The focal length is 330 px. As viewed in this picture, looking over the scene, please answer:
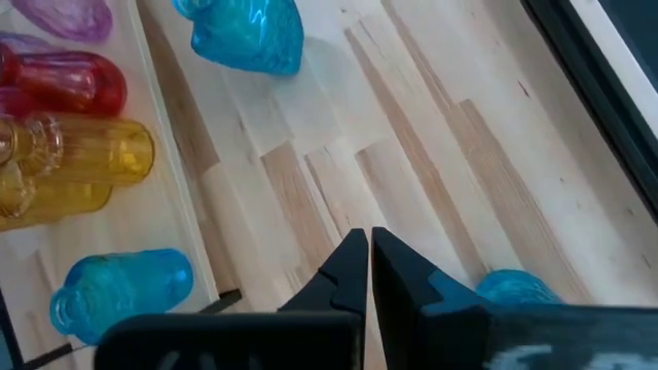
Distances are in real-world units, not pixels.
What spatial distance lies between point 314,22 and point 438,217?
0.225 m

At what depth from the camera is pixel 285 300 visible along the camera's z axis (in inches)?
13.57

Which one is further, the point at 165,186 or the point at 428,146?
the point at 165,186

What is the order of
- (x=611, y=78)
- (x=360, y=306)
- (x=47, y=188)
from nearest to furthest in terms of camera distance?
(x=360, y=306) → (x=611, y=78) → (x=47, y=188)

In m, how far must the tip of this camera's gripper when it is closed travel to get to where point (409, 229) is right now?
0.207

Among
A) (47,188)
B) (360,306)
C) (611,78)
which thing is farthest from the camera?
(47,188)

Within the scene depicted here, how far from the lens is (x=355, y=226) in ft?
1.058

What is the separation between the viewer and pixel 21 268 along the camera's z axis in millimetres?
459

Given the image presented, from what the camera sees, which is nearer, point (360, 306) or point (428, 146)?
point (360, 306)

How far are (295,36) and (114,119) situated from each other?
0.185 metres

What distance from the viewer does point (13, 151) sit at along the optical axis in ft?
0.786

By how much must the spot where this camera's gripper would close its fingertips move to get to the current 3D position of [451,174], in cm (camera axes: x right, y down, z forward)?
(9.3, -2.9, 18.6)

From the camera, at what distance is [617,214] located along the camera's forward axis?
259 mm

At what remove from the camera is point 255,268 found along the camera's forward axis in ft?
1.161

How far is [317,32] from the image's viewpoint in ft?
1.087

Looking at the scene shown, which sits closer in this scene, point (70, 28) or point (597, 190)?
point (597, 190)

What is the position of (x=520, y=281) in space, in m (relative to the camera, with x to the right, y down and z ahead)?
(0.141, 0.073, 0.252)

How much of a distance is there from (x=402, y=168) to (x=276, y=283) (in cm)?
17.5

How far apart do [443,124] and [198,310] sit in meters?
0.287

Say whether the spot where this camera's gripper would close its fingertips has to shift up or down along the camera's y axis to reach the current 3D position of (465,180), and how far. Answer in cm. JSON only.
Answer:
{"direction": "up", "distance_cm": 2.3}

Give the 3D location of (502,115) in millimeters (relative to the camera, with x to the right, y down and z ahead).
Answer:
(142, -60, 283)

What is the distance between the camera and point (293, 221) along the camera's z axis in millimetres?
341

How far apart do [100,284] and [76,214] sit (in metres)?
0.177

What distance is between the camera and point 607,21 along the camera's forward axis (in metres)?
0.256

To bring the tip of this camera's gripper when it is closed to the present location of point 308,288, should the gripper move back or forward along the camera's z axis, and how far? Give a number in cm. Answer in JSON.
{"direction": "back", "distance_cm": 4.3}

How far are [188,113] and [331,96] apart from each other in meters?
0.170

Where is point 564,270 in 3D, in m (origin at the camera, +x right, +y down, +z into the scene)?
(0.188, 0.070, 0.270)
